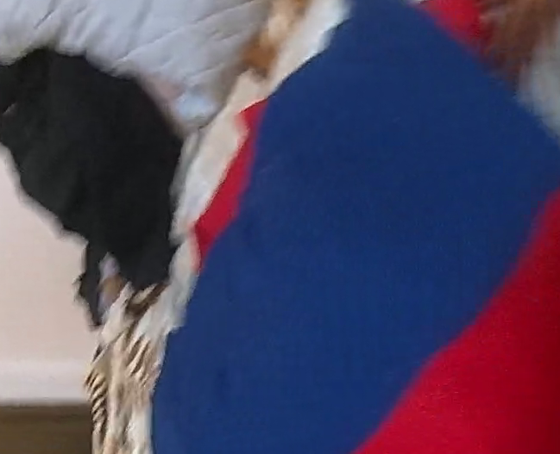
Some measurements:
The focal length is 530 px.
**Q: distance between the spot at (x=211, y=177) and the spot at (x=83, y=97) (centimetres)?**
approx. 23.1 cm

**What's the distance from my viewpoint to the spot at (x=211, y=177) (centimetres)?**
approx. 46.2 cm

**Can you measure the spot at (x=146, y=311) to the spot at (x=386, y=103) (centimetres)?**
approx. 56.3 cm

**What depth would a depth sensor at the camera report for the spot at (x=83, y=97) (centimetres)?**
approx. 57.1 cm

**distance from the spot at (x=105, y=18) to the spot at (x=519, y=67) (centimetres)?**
approx. 36.2 cm

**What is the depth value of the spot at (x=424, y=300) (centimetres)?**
approx. 15.1 cm

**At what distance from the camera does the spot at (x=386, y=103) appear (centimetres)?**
approx. 19.0 cm

